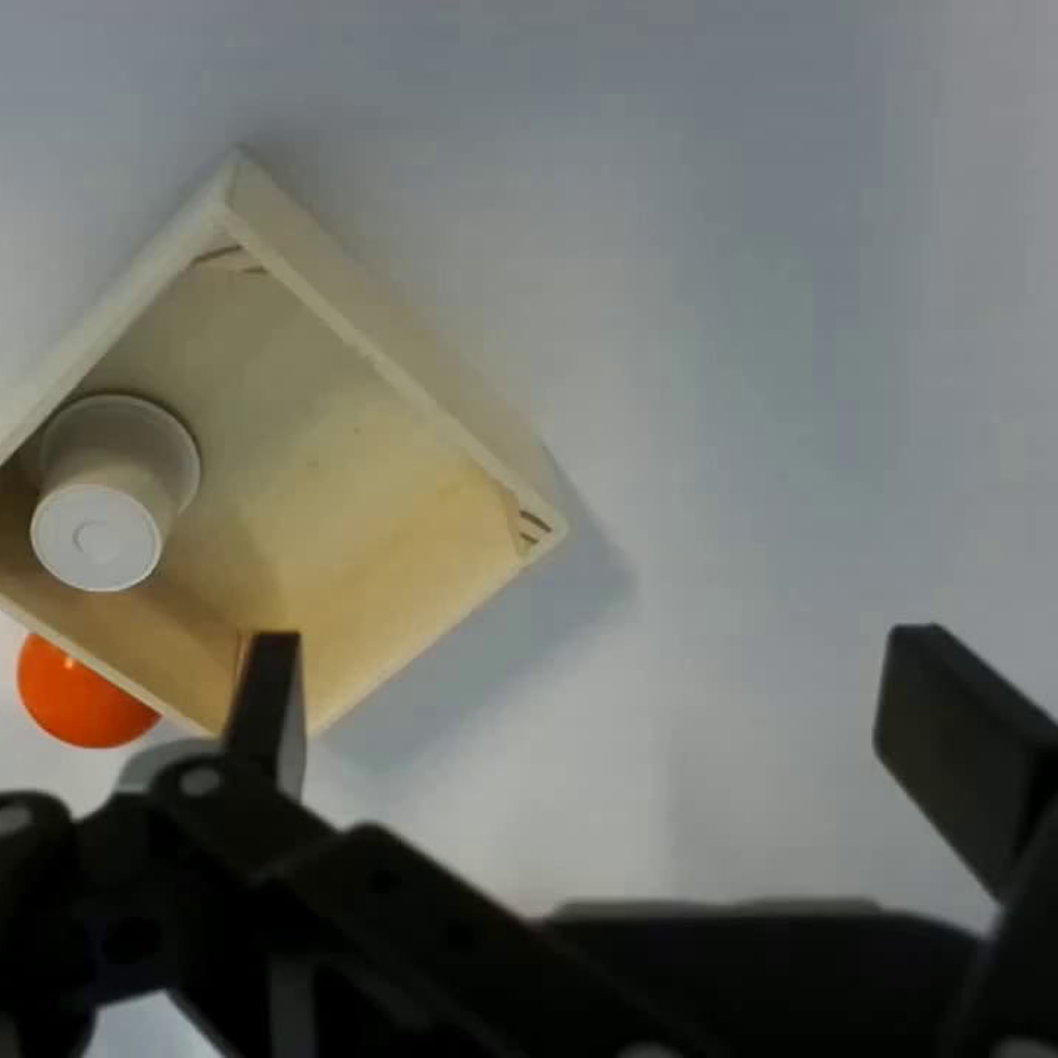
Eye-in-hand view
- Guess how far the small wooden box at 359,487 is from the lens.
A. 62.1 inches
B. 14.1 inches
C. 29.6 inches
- B.
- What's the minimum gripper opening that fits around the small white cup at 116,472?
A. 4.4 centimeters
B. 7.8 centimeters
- A.
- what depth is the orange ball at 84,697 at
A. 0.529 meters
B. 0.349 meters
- B.
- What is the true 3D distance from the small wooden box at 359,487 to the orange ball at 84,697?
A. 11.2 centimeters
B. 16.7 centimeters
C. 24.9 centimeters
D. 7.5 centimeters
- A.
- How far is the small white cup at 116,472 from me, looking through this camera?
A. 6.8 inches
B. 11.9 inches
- B.
